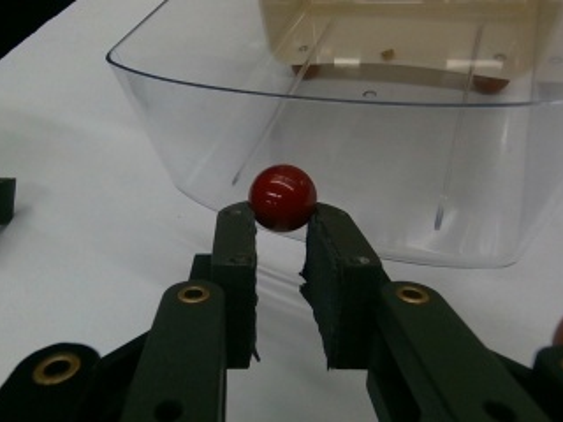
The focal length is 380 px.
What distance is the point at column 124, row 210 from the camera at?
7in

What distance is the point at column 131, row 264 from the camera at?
7in

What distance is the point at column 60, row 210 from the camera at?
8in

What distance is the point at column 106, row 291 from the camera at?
6in

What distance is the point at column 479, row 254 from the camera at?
6in

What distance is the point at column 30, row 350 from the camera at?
6in

